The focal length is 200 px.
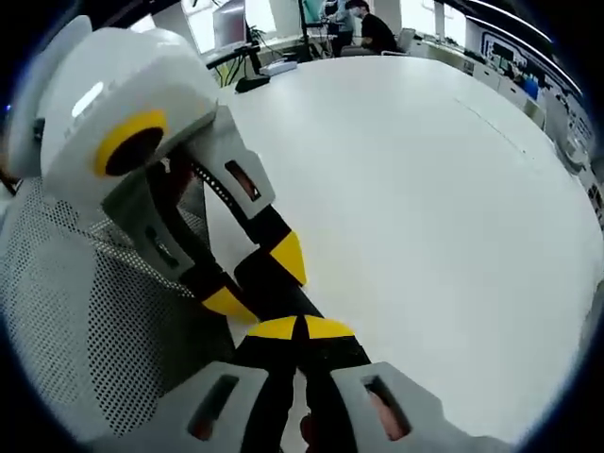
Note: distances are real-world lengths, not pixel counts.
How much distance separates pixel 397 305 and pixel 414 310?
15mm

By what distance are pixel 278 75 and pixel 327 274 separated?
61.1 cm

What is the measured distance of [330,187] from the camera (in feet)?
0.666

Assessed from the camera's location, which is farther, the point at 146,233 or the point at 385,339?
the point at 385,339

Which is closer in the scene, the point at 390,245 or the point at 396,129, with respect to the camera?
the point at 390,245

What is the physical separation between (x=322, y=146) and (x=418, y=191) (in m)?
0.131

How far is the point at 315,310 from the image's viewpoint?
135mm

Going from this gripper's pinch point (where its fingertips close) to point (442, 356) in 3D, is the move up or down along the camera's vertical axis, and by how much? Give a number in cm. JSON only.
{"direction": "down", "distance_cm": 4.7}

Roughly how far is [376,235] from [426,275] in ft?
0.189

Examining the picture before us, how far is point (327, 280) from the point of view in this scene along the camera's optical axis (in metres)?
0.154

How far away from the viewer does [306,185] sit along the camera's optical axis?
0.687 feet

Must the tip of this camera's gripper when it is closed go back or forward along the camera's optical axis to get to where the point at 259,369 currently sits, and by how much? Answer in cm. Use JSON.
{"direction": "back", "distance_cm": 7.1}

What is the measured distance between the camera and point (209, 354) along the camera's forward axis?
13.2cm

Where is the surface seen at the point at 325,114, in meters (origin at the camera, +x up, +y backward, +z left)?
(0.182, -0.287, -0.039)

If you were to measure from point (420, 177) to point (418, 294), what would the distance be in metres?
0.132

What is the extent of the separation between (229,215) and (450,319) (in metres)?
0.235

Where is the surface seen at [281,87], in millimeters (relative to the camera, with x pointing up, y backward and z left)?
(342, -402, 48)

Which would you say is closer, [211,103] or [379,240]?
[211,103]

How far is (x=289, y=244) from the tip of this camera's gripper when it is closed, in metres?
0.047

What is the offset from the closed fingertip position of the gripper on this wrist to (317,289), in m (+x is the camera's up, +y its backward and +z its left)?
(0.006, -0.024, -0.002)

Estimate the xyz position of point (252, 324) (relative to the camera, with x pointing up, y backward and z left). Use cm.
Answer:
(-8.0, -14.5, 4.0)

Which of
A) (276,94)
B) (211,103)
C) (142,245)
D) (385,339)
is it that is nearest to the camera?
(211,103)

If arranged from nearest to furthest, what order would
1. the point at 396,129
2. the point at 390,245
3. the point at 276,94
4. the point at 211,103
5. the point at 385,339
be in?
the point at 211,103 → the point at 385,339 → the point at 390,245 → the point at 396,129 → the point at 276,94

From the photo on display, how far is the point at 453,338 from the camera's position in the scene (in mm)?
105

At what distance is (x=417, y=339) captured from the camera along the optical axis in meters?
0.115

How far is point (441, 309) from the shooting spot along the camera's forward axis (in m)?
0.121

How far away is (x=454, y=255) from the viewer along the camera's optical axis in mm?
141
